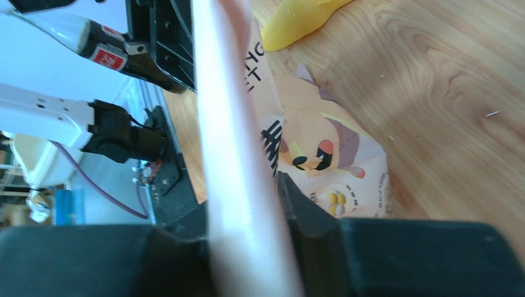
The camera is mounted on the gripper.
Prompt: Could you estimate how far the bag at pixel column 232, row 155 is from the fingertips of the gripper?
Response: The bag at pixel column 232, row 155 is 0.075m away.

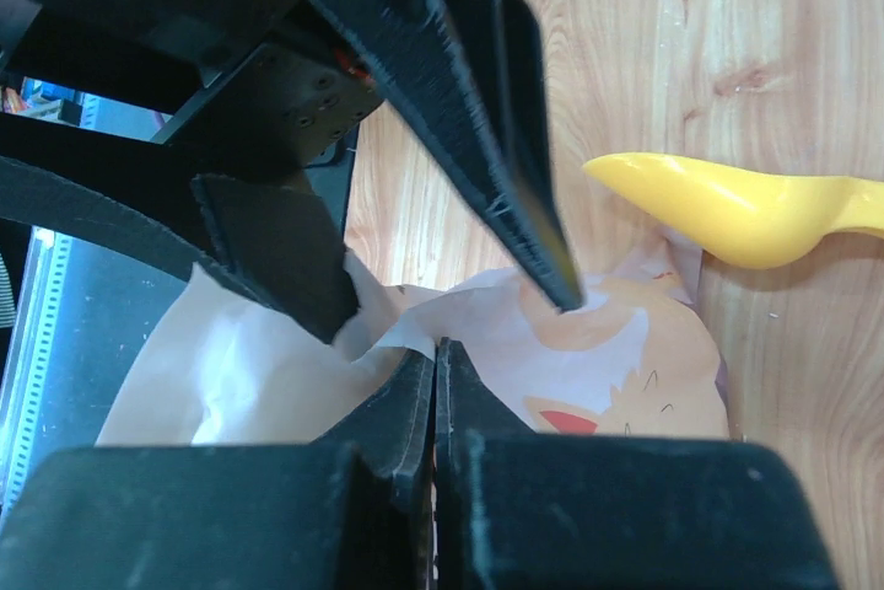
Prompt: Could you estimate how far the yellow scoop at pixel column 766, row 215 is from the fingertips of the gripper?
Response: The yellow scoop at pixel column 766, row 215 is 0.187m away.

